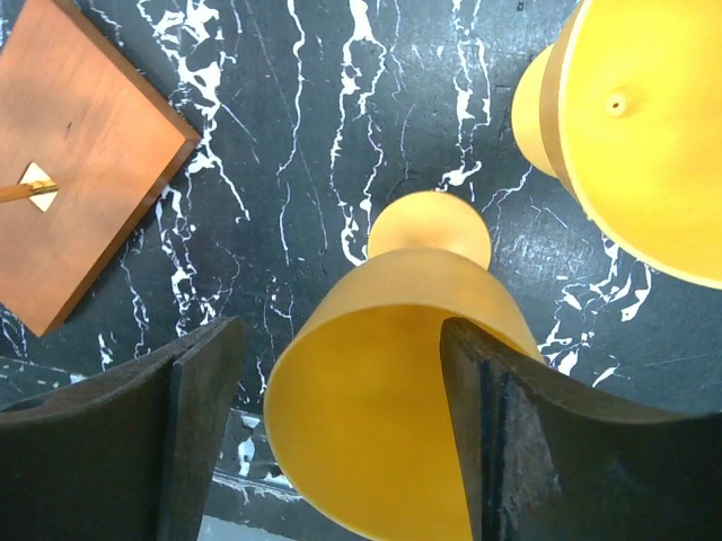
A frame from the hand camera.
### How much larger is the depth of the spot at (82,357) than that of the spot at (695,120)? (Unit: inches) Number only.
8.4

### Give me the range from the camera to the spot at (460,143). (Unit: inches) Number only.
9.8

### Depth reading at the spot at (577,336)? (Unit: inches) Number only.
10.6

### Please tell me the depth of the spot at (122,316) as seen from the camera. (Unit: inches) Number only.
13.4

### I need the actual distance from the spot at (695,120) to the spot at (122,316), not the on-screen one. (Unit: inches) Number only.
14.4

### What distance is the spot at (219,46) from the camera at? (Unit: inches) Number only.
10.2

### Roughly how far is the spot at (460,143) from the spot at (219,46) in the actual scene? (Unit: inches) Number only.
6.0

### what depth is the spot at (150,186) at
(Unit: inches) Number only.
10.9

